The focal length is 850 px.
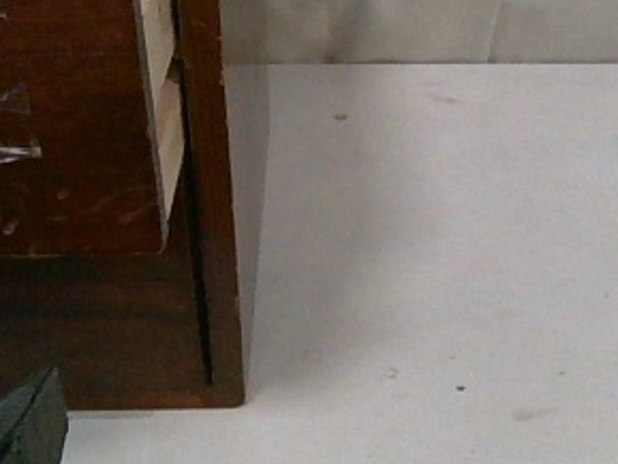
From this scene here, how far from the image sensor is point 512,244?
462 millimetres

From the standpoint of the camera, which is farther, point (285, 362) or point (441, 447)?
point (285, 362)

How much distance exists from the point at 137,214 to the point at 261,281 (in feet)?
0.670

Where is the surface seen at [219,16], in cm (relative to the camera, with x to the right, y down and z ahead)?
(-2.7, -6.6, 25.6)

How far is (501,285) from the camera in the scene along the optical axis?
0.430 m

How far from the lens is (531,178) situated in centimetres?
51.7

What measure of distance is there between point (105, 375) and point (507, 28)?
43.1 cm

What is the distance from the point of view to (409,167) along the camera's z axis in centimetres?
53.1

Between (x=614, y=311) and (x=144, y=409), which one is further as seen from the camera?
(x=614, y=311)

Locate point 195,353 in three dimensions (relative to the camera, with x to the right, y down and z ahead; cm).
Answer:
(-4.4, 4.7, 33.4)

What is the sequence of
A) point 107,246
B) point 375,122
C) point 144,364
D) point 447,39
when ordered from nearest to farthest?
point 107,246 < point 144,364 < point 375,122 < point 447,39

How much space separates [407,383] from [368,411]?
0.079ft

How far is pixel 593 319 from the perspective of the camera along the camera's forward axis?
1.334ft

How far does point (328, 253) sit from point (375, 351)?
8.2cm

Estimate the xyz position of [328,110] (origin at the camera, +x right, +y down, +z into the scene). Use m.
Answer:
(0.014, -0.086, 0.598)

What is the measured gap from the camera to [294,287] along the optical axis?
0.429 metres

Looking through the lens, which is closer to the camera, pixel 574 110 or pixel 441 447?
pixel 441 447

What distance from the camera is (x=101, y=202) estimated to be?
23.0 centimetres

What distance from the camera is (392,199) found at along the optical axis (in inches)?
19.71

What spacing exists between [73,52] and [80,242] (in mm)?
57

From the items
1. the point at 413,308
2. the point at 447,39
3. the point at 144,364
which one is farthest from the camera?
the point at 447,39

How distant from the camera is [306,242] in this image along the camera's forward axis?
463 millimetres

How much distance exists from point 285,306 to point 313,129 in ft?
0.623
